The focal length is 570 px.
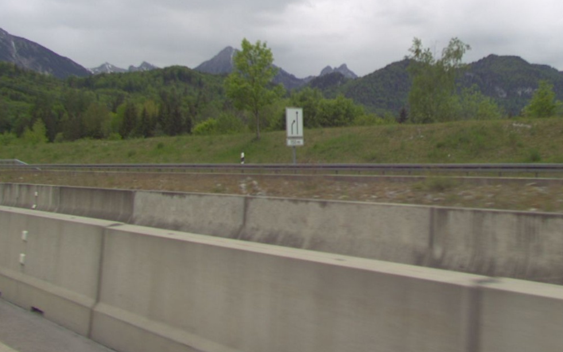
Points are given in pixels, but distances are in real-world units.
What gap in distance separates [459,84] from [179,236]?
30925 mm

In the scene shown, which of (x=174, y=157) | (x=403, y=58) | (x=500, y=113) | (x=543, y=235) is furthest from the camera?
(x=174, y=157)

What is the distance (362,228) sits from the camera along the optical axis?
756 cm

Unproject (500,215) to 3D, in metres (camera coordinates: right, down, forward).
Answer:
(2.42, 0.42, 6.13)

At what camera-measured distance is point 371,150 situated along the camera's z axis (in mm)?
31827

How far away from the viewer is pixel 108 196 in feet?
41.6

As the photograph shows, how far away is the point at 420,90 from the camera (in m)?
36.6

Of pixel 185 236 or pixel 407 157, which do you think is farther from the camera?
pixel 407 157

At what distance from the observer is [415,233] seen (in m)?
6.97

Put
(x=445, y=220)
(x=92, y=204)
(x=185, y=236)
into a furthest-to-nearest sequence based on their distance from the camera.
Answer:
(x=92, y=204)
(x=185, y=236)
(x=445, y=220)

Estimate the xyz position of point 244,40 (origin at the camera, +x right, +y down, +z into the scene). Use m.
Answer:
(-2.54, -9.43, 41.12)

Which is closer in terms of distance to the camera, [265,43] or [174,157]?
[265,43]

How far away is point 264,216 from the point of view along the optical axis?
8994 mm

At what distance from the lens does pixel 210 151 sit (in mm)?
43511

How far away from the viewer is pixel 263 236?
891cm

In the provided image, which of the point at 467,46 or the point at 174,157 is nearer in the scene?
the point at 467,46

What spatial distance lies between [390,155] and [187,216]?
21.0m

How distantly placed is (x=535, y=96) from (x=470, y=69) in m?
5.66

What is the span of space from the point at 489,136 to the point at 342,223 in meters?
22.1

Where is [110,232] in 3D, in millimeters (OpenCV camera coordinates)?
(-3440, 1098, 12151)

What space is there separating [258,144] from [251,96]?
3.41 m

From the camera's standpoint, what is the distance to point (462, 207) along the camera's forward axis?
6.57 metres

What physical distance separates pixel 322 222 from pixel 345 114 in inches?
1369
